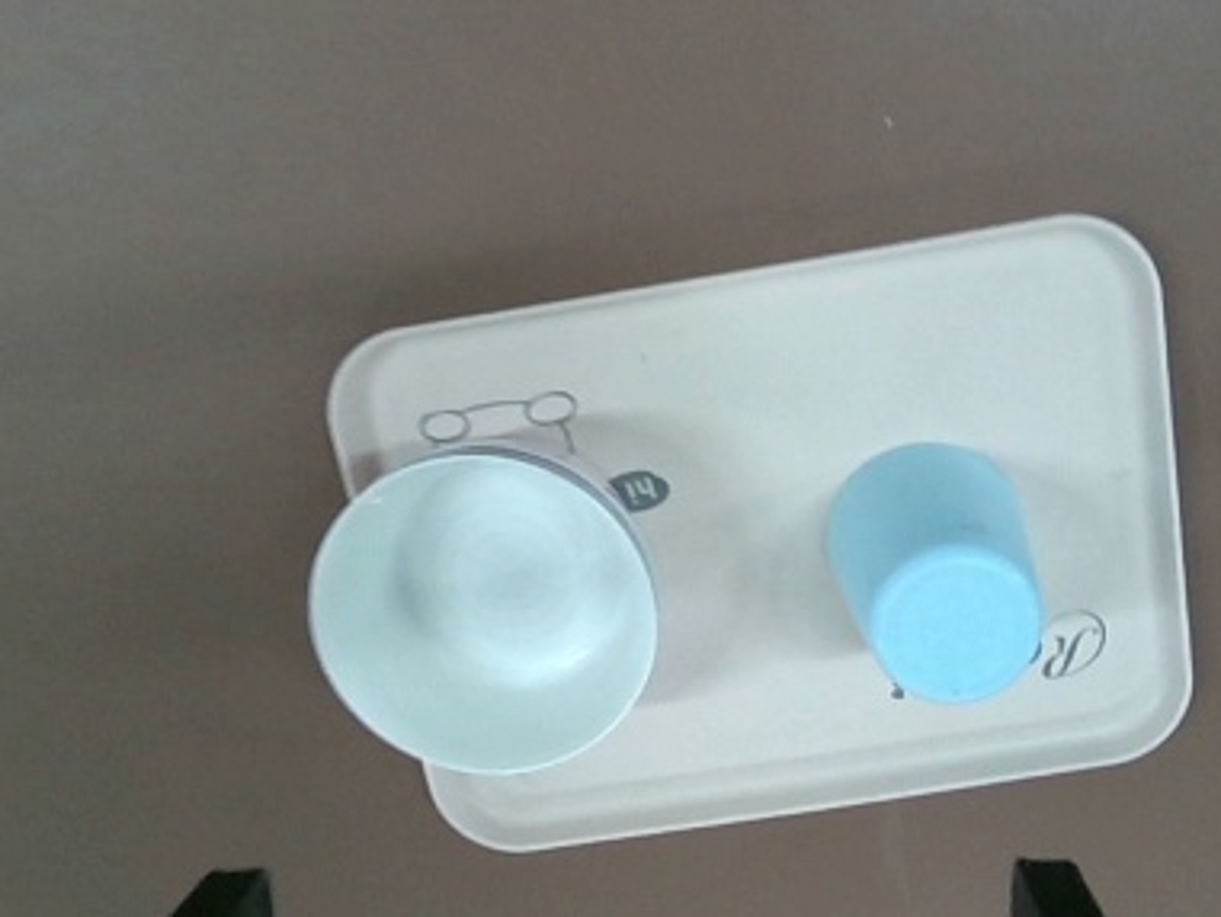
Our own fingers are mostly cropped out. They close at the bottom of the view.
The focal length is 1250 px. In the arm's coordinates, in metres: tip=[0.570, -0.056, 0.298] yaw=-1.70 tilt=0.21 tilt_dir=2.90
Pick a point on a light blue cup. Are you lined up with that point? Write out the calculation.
Light blue cup: pixel (927, 546)
Where the gripper would land: (718, 342)
Error right in the image ≈ 0.068 m
Error up in the image ≈ -0.050 m
Image right, in the arm's axes = (cos(yaw), sin(yaw)) = (cos(-1.70), sin(-1.70)) = (-0.129, -0.992)
Image up, in the arm's axes = (-sin(yaw), cos(yaw)) = (0.992, -0.129)
Move = error right · image right + error up · image up = 0.068 · (-0.129, -0.992) + (-0.050) · (0.992, -0.129) = (-0.058, -0.061) m
Goal = tip + move = (0.570, -0.056) + (-0.058, -0.061) = (0.512, -0.117) m
Length of the move = √((-0.058)² + (-0.061)²) = 0.084 m
Lined up (within 0.02 m)? 0.084 ≥ 0.02, so no
